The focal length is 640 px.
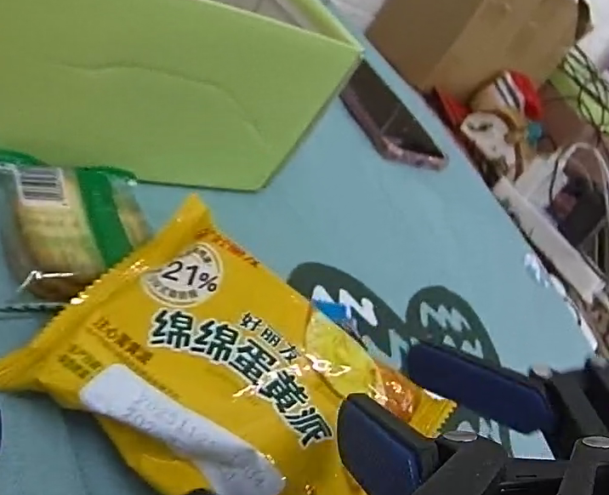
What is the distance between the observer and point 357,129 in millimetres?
447

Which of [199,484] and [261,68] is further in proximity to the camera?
[261,68]

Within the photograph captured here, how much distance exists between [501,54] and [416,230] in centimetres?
60.0

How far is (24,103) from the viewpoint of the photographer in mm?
208

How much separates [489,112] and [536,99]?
0.402 feet

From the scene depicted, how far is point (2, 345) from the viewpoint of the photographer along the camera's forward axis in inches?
7.08

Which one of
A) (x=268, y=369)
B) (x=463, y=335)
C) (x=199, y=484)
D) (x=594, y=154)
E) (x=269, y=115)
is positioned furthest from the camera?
(x=594, y=154)

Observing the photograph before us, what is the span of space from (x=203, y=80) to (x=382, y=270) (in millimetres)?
147

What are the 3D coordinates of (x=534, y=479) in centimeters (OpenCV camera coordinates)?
(3.8, 3.6, 9.3)

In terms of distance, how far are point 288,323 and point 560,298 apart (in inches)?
13.52

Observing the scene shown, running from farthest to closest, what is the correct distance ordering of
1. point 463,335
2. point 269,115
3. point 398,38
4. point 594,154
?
1. point 398,38
2. point 594,154
3. point 463,335
4. point 269,115

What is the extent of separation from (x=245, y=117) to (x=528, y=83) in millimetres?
778

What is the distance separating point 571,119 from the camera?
92.7cm

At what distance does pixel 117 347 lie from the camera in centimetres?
16.7

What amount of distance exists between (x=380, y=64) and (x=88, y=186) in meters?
0.43

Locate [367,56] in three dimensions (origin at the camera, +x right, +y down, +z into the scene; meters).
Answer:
(0.065, -0.180, 0.587)

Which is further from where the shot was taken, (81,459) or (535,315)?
(535,315)

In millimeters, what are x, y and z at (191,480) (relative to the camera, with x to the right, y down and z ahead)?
(-27, 60, 154)

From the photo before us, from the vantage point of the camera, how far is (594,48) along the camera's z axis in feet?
4.04

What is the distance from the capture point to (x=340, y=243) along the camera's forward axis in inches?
13.00

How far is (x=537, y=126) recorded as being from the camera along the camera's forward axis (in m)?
0.85

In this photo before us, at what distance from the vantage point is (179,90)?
238 millimetres
